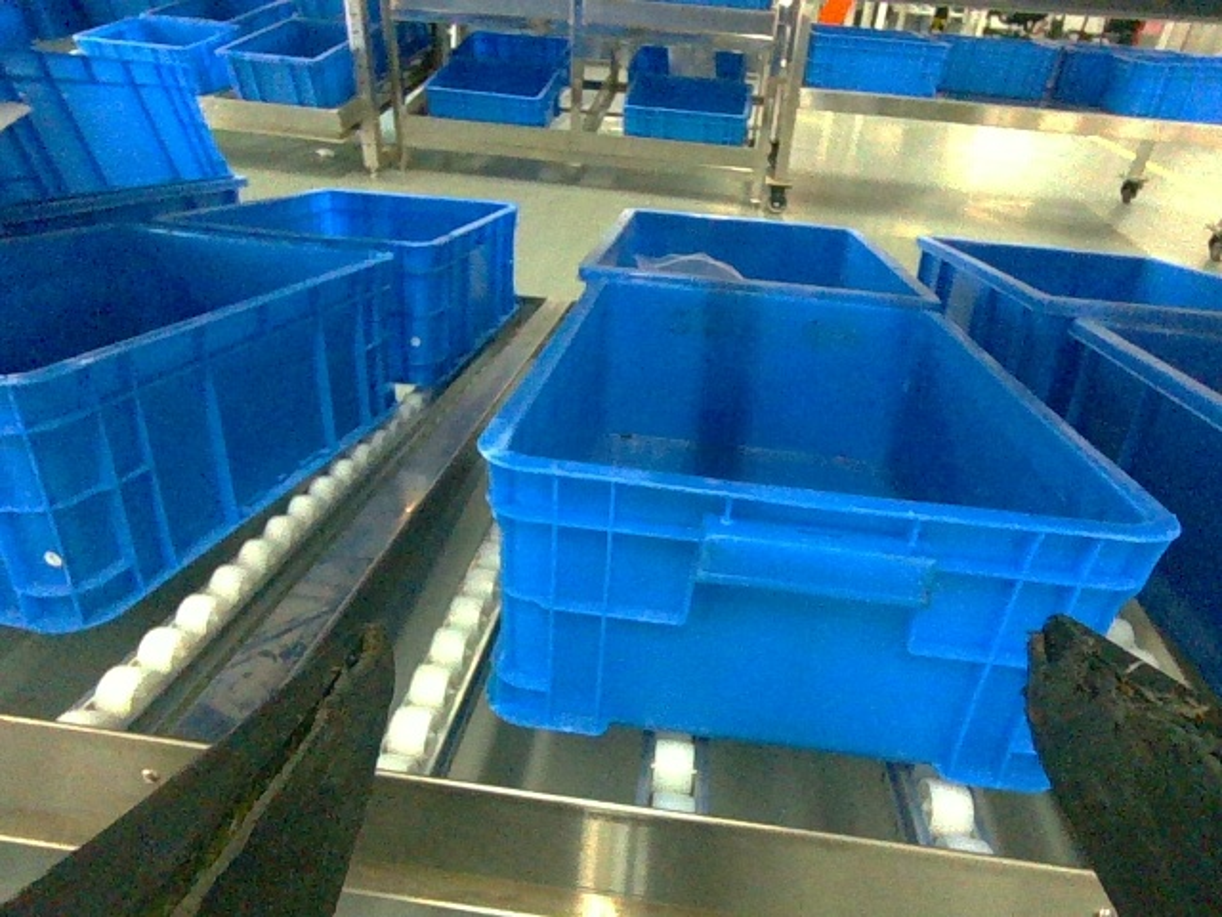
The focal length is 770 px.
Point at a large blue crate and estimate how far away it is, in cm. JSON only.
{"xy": [812, 549], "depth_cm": 33.6}
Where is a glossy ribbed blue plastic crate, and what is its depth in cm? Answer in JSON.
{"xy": [188, 371], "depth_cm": 50.0}
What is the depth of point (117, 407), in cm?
44.8
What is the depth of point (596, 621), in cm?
38.5
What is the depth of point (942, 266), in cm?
100.7
